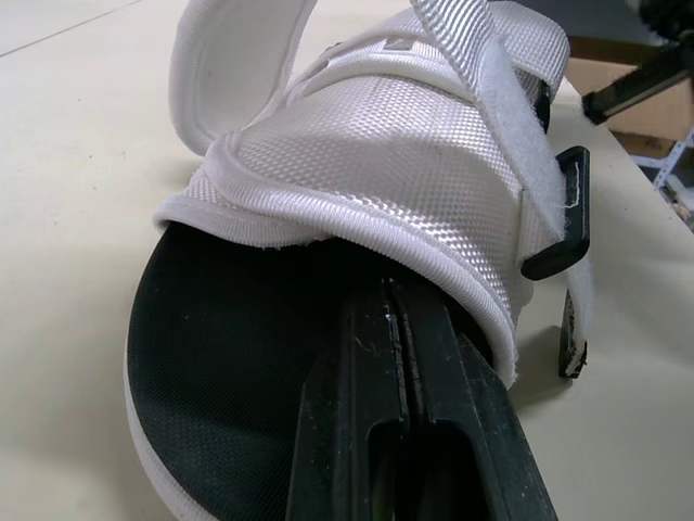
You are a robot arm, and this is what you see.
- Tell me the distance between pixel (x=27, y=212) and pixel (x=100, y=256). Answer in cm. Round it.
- ~4 cm
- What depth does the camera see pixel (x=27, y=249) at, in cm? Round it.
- ~13 cm
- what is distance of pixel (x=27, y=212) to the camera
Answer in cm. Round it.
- ~14 cm
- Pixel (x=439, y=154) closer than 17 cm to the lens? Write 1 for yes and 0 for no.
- 1
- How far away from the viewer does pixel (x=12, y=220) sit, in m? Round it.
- ~0.14 m
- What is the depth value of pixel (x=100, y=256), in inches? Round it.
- ~5 in
